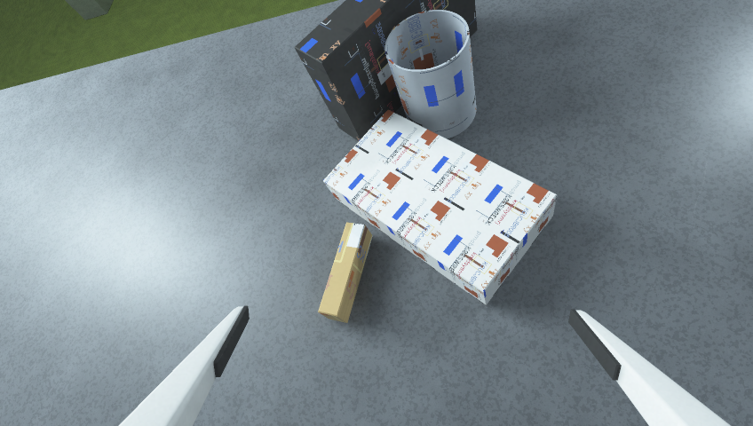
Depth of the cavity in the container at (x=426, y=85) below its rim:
85 mm
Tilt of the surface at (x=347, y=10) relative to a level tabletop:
0 deg
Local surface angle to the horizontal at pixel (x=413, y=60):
90 deg
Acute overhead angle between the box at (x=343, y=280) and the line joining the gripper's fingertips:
75 deg
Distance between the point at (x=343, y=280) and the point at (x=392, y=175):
94 mm
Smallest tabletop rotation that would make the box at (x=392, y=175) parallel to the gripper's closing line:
41 deg
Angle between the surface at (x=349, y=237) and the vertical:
90 deg
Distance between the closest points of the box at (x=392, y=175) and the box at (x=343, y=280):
8 mm
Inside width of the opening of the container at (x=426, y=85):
64 mm
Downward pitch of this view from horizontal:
58 deg
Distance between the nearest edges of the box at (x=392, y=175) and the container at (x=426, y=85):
8 mm
